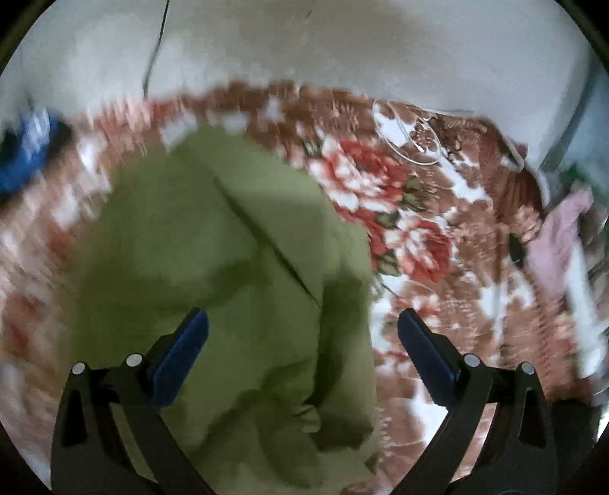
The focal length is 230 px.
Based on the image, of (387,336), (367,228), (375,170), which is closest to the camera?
(387,336)

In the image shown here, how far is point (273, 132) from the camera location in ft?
1.361

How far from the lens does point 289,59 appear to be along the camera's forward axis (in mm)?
415

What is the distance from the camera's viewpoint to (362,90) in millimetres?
470

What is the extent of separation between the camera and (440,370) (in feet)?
0.220

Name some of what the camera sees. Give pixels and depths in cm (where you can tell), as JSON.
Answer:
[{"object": "blanket", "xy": [438, 266], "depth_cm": 32.1}, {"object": "garment", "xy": [228, 274]}, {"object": "thin wire hoop", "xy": [406, 134]}]

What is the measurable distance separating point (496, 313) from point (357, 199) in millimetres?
317

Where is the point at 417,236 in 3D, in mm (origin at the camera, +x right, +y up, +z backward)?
(182, 19, -350)

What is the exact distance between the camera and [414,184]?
1.329 ft

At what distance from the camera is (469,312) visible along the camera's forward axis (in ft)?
0.936

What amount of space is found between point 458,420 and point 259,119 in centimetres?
51.1

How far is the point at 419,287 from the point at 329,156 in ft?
0.892

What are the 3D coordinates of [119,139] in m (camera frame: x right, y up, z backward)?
(-0.431, 0.253, -0.377)

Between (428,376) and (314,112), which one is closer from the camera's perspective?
(428,376)

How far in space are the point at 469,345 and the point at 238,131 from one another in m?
0.544

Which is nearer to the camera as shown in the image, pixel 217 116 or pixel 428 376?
pixel 428 376

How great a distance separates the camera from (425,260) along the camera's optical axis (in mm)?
324

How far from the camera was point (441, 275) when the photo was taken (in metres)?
0.314
